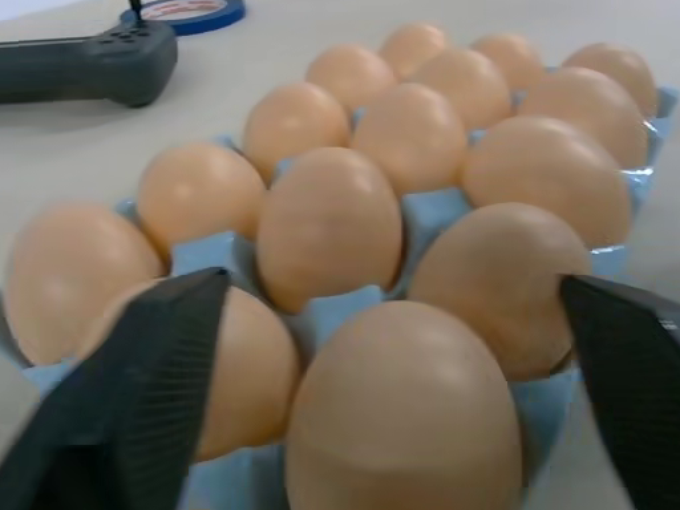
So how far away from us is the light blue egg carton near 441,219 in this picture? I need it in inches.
5.7 inches

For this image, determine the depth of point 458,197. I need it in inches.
6.2 inches

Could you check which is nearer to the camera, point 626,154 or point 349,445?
point 349,445

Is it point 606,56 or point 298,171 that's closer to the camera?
point 298,171

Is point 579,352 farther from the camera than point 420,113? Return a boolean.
false

